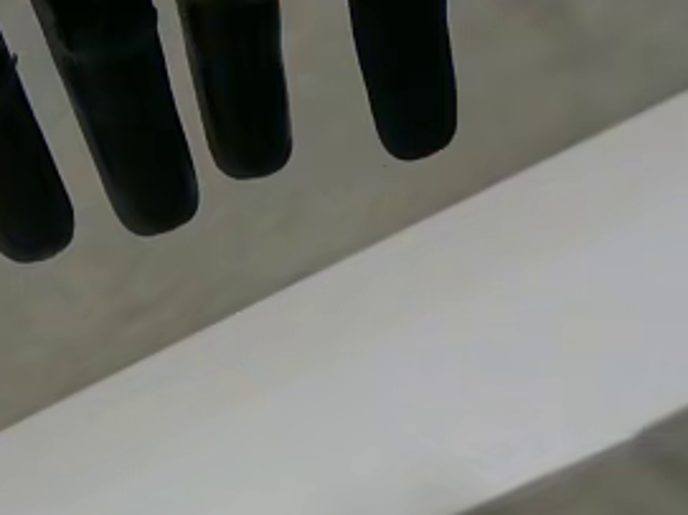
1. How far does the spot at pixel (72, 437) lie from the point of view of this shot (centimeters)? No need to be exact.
approx. 54 centimeters
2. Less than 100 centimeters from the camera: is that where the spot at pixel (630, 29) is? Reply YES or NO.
YES
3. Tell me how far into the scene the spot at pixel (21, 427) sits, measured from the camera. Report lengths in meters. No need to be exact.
approx. 0.61 meters
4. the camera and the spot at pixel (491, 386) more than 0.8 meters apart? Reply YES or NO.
NO
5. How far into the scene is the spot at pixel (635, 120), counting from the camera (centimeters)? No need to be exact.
approx. 65 centimeters
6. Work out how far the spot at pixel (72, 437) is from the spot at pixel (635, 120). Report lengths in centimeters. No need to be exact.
approx. 40 centimeters
